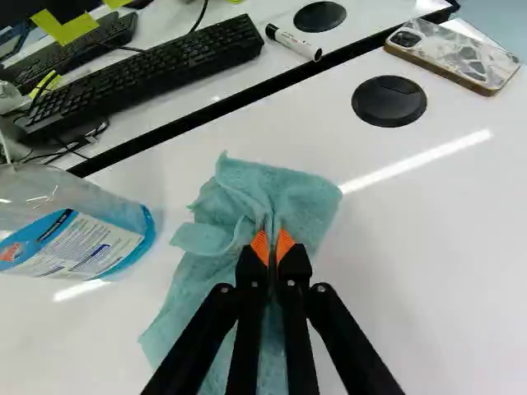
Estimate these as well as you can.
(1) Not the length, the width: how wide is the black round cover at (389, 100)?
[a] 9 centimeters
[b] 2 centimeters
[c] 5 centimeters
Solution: [a]
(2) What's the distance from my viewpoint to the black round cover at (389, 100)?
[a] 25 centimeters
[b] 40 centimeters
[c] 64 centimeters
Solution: [a]
